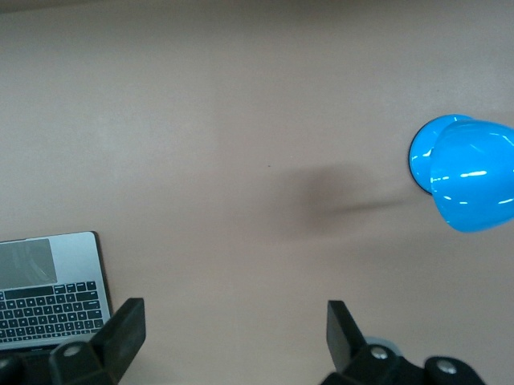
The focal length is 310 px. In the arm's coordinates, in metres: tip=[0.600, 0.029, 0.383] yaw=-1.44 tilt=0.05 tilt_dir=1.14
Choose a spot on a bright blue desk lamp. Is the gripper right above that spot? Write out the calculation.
Bright blue desk lamp: at (461, 156)
Going straight down, the gripper lands at: (260, 208)
Offset right in the picture ≈ 0.204 m
Offset up in the picture ≈ 0.082 m
Picture right, in the arm's axes = (cos(yaw), sin(yaw)) = (cos(-1.44), sin(-1.44)) = (0.130, -0.991)
Picture up, in the arm's axes = (-sin(yaw), cos(yaw)) = (0.991, 0.130)
Move = offset right × picture right + offset up × picture up = 0.204 × (0.130, -0.991) + 0.082 × (0.991, 0.130) = (0.108, -0.192) m
Goal = tip + move = (0.600, 0.029) + (0.108, -0.192) = (0.708, -0.163) m
Length of the move = √(0.108² + (-0.192)²) = 0.220 m
Lined up (within 0.02 m)? 0.220 ≥ 0.02, so no
